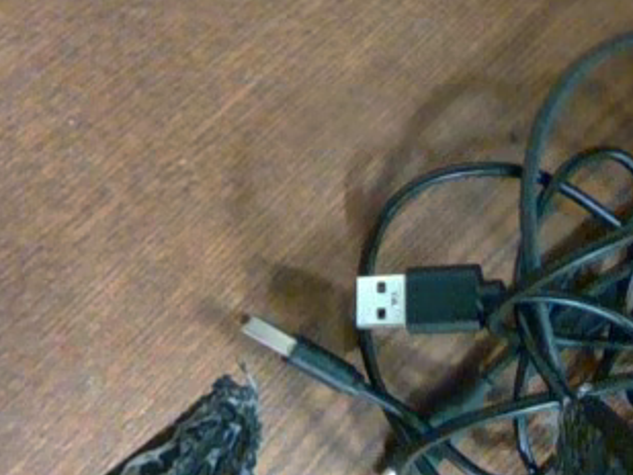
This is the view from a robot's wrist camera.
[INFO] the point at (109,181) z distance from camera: 166 mm
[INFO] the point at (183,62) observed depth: 164 mm
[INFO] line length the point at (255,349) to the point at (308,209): 38 mm
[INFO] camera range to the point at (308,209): 172 mm
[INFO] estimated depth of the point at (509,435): 185 mm
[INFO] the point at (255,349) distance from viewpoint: 175 mm
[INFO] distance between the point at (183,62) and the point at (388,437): 110 mm
